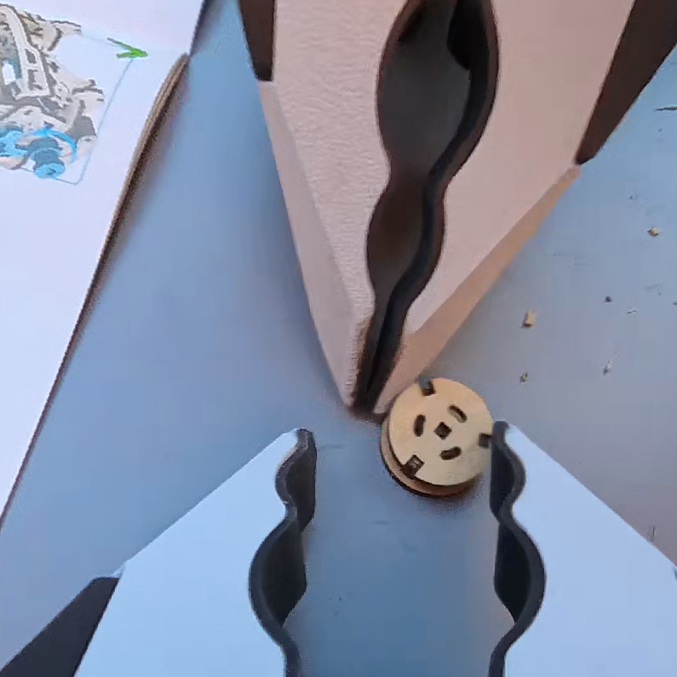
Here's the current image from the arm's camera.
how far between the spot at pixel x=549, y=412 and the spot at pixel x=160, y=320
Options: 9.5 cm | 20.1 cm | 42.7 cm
9.5 cm
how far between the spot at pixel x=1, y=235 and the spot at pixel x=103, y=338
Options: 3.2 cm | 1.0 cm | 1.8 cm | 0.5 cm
3.2 cm
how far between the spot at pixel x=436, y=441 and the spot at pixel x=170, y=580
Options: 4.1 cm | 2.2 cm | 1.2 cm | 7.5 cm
7.5 cm
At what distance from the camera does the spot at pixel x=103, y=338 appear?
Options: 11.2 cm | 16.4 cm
16.4 cm
